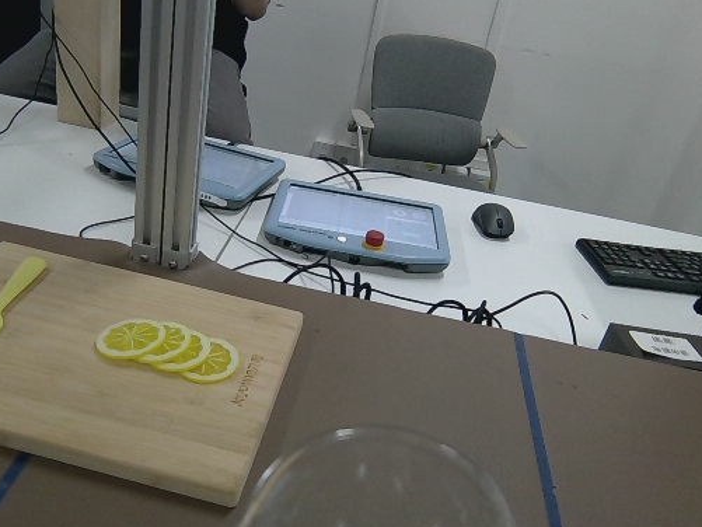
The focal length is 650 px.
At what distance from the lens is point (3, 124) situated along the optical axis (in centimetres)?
124.9

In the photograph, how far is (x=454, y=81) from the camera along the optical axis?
2.293m

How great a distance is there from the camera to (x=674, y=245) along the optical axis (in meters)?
1.309

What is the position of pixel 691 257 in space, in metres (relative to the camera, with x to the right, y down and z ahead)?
(0.628, -0.012, 1.233)

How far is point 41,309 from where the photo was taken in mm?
580

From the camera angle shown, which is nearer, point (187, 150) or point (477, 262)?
point (187, 150)

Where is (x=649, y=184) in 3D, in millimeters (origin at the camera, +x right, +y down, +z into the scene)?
(1174, -312, 2621)

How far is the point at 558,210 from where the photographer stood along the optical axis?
1369 millimetres

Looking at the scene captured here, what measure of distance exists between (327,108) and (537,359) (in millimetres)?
2031

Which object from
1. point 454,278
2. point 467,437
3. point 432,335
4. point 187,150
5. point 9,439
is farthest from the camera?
point 454,278

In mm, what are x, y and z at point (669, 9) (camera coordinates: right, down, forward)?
(1110, -890, 2320)

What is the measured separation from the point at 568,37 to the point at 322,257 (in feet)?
5.938

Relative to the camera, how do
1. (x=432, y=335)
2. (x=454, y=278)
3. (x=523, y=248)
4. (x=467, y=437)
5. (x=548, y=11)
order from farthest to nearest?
(x=548, y=11), (x=523, y=248), (x=454, y=278), (x=432, y=335), (x=467, y=437)

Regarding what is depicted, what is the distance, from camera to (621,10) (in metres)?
2.333

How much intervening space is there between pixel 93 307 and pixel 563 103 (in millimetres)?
2266

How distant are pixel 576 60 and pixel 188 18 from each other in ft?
7.058

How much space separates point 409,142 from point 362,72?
1.338ft

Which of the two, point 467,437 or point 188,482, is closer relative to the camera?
point 188,482

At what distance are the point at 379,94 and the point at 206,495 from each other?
1.982 metres

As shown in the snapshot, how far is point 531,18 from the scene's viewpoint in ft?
7.761

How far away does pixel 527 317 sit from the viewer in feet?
3.177

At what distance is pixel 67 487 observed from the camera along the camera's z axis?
0.444 m

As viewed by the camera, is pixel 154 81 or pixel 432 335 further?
pixel 432 335
